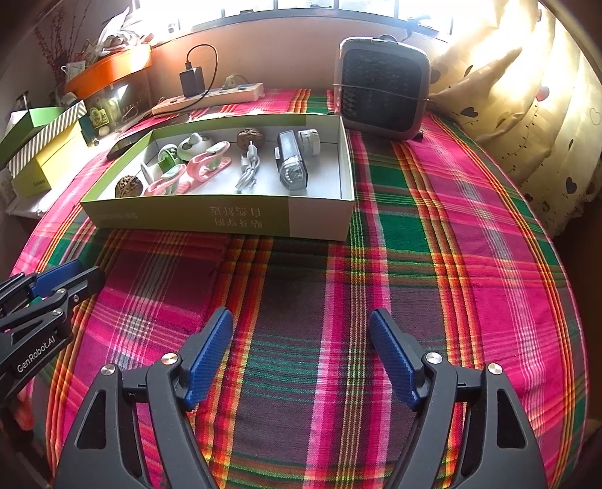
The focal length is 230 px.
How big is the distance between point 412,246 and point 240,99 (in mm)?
411

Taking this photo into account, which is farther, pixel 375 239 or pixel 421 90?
pixel 421 90

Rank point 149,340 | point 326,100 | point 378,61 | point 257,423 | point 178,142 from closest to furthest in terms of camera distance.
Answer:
point 257,423
point 149,340
point 378,61
point 178,142
point 326,100

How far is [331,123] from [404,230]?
140 millimetres

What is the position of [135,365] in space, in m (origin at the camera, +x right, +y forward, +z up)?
(-0.097, 0.099, -0.067)

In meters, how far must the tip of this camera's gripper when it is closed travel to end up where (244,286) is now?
0.038

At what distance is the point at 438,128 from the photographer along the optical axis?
0.325 metres

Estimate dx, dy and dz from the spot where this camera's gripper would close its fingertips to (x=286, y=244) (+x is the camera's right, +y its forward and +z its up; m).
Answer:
(-0.010, 0.024, 0.042)

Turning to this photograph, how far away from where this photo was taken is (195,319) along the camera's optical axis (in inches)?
4.72

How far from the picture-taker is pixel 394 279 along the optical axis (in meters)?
0.135

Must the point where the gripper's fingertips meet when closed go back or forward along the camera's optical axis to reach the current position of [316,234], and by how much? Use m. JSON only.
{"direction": "forward", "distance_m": 0.020}

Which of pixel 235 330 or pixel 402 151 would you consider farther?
pixel 402 151

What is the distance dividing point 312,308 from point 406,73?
0.264 m

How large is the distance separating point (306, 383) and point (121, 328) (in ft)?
0.397

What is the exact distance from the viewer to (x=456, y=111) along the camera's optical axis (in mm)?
365

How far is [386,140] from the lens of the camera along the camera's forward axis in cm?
25.4

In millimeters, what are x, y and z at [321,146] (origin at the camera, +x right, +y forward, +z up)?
(24, 231, 113)

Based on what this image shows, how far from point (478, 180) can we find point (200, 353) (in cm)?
32.1

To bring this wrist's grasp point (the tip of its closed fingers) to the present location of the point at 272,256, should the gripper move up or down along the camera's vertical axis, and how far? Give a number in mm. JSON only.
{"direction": "up", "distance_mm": 34}

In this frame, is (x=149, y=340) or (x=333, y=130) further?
(x=333, y=130)

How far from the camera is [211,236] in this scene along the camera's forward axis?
0.158m

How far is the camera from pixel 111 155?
263 millimetres

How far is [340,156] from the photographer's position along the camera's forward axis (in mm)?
206

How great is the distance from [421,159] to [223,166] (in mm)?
221

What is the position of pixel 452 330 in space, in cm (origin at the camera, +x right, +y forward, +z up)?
(9.2, 11.2, -4.7)

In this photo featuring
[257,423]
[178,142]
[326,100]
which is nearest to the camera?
[257,423]

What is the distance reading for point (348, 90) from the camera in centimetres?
22.5
